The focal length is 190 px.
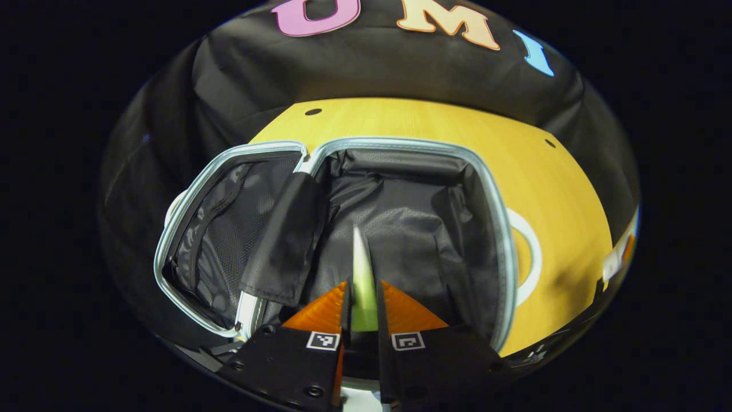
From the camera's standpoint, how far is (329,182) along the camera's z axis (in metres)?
0.26

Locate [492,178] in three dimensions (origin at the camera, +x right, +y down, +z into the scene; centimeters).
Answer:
(15.0, -4.2, 17.6)

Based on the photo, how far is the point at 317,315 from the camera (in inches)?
3.50

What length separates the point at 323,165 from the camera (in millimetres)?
234

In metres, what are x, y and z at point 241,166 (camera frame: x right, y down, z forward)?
(-0.226, -0.089, 0.269)

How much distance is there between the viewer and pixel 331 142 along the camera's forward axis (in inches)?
8.99

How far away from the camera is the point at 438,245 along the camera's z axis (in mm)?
204

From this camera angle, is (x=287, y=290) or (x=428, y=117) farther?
(x=428, y=117)

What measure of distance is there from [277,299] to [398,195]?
0.672 feet

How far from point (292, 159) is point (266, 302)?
0.22 metres

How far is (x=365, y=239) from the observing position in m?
0.21

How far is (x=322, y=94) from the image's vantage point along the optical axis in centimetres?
50.4

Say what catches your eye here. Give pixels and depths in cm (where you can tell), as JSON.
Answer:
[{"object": "wooden table", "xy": [435, 123], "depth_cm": 39.5}, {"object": "meshy pocket", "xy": [223, 223], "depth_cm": 20.0}, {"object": "white loop handle", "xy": [529, 258]}, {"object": "suitcase", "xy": [503, 252], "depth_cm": 13.3}]

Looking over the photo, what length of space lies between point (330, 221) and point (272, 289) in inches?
4.85

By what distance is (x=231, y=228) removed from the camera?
196 mm

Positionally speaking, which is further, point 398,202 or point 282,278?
point 398,202

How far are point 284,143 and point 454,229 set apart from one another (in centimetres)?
28.0

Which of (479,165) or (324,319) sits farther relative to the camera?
(479,165)
